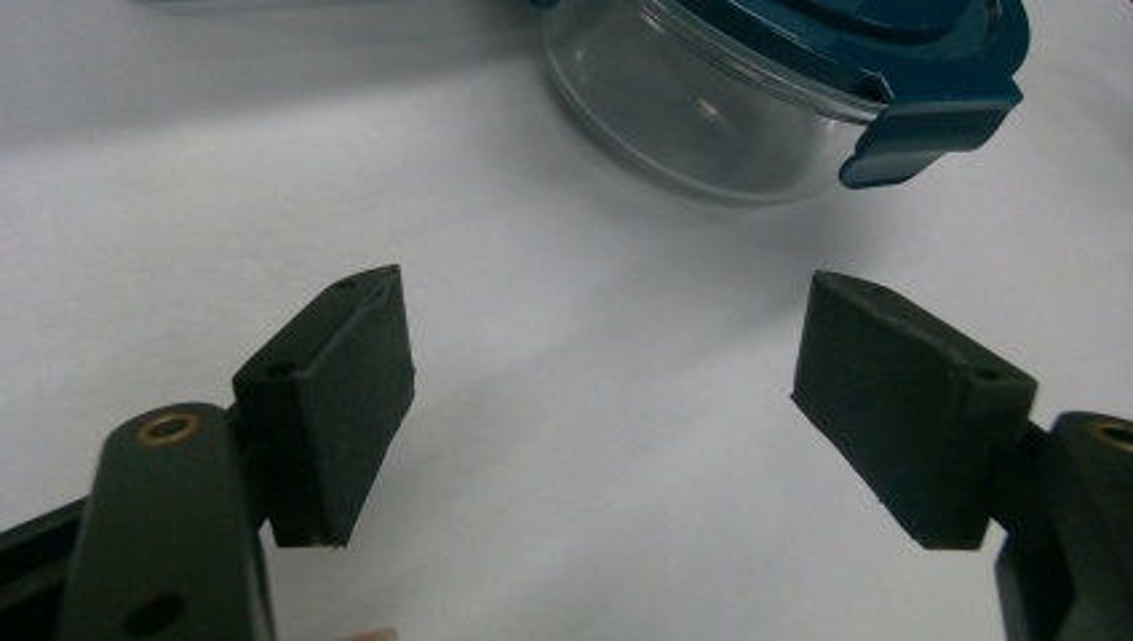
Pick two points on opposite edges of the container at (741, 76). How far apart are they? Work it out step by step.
True size ≈ 12.4 cm
Edges: (567, 101), (1016, 101)
Apparent size = 1016 - 567 = 449 px
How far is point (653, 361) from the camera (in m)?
0.154
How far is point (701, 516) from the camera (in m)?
0.137
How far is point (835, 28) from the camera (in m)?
0.137
